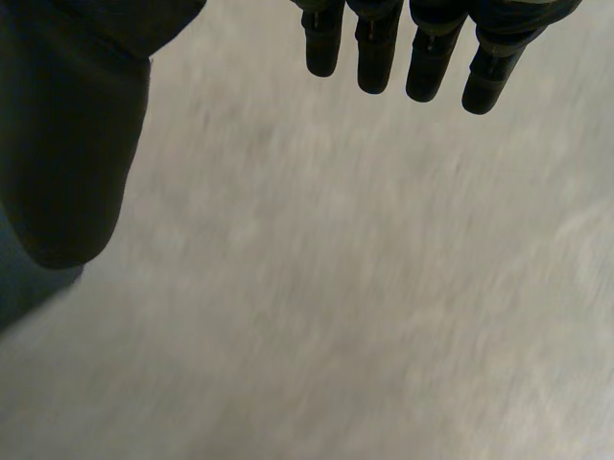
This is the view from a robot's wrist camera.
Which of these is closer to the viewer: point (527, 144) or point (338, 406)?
Point (527, 144)
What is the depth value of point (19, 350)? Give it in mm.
644 mm
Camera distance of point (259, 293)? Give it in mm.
680 mm
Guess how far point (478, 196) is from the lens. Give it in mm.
678 mm
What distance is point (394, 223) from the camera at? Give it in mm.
671 mm
